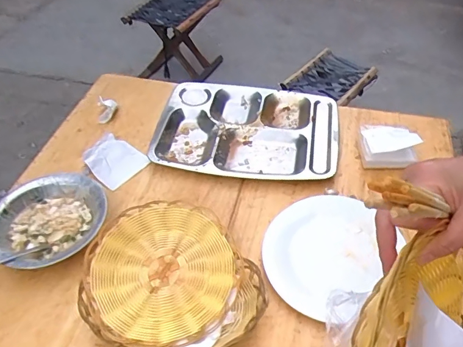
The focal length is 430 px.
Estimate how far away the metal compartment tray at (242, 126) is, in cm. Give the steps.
Edge pixels: (157, 123), (339, 141)
True size ≈ 36.0 cm
Size in pixels = √((339 − 157)² + (141 − 123)²) = 183 px
Distance = focal length × true size / size in pixels = 430 × 36.0 / 183 = 84.6 cm
